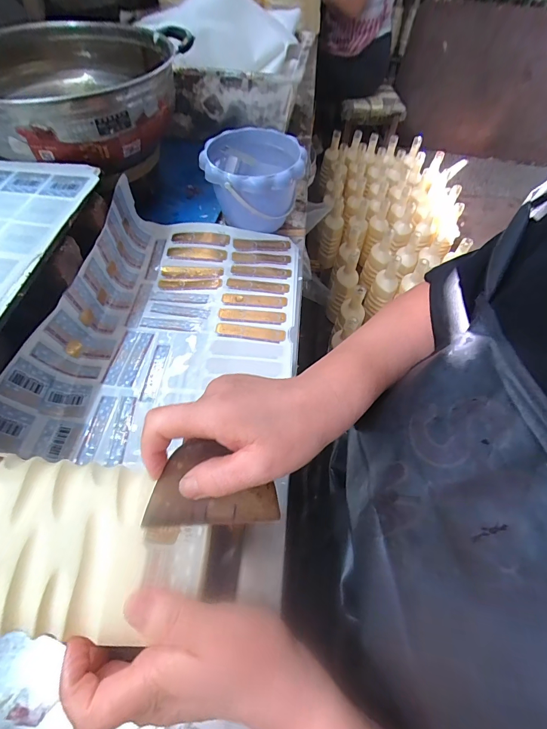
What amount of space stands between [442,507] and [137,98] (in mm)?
550

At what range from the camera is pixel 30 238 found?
0.366 metres

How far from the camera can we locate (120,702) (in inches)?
7.18

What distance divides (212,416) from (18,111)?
444 millimetres

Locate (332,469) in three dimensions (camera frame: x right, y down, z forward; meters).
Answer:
(0.057, 0.101, 0.332)

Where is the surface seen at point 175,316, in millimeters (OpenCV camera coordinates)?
(-135, -67, 480)

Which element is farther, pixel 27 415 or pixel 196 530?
pixel 27 415

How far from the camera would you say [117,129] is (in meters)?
0.443

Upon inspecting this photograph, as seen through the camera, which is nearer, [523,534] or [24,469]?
[523,534]

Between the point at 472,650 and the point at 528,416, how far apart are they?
11.7cm

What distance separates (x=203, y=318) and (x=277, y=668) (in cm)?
38.0

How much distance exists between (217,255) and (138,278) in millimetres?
124

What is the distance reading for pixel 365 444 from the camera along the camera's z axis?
264 mm

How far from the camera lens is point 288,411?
22.4cm

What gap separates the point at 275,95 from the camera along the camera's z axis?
0.634 meters

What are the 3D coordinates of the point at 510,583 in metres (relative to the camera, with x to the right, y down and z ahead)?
(0.109, 0.101, 0.160)

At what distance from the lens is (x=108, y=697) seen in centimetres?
18.3

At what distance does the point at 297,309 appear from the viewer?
0.497 metres

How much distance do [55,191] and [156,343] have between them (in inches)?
8.28

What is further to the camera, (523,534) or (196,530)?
(196,530)

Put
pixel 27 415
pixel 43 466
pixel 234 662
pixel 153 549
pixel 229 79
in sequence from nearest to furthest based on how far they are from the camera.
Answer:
pixel 234 662, pixel 153 549, pixel 43 466, pixel 27 415, pixel 229 79

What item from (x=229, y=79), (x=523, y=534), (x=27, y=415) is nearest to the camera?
(x=523, y=534)

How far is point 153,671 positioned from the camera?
0.188 meters
